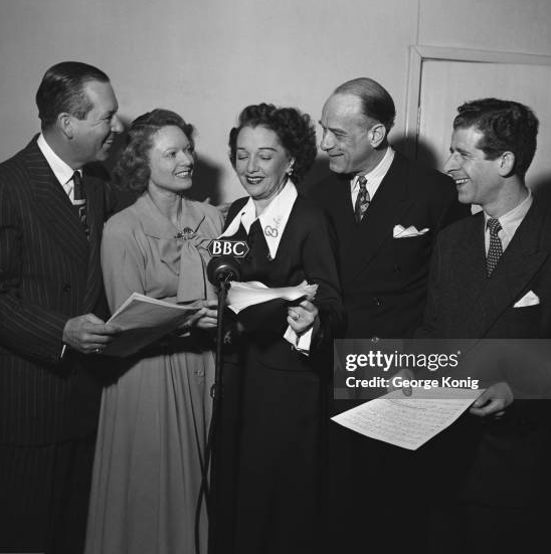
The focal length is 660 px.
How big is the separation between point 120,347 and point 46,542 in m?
0.85

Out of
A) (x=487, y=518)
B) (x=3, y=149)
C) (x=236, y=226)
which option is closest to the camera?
(x=487, y=518)

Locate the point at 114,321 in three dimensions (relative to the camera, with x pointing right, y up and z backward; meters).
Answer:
(-0.52, -0.14, -2.12)

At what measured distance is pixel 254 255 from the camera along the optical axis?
2480mm

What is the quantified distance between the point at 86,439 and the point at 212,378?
54 cm

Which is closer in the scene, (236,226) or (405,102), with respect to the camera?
(236,226)

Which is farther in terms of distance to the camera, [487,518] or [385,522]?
[385,522]

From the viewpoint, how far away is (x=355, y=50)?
3.43m

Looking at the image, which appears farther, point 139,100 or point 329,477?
point 139,100

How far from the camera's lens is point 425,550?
9.71ft

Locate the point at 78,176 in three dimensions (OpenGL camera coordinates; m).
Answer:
(-0.76, 0.39, -2.54)

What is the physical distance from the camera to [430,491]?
277cm

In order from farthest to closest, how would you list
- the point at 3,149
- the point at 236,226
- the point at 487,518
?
1. the point at 3,149
2. the point at 236,226
3. the point at 487,518

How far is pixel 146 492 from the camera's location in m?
2.45

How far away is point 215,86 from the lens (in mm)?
3356

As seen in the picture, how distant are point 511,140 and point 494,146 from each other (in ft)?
0.20

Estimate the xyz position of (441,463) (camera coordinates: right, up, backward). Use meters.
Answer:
(0.62, -0.69, -2.44)

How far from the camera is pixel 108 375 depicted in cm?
253

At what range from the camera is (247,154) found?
8.37 ft

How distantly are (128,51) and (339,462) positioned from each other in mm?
2192

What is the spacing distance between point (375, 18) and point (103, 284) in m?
2.01

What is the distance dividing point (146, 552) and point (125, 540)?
9cm

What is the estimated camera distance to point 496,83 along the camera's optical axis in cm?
354
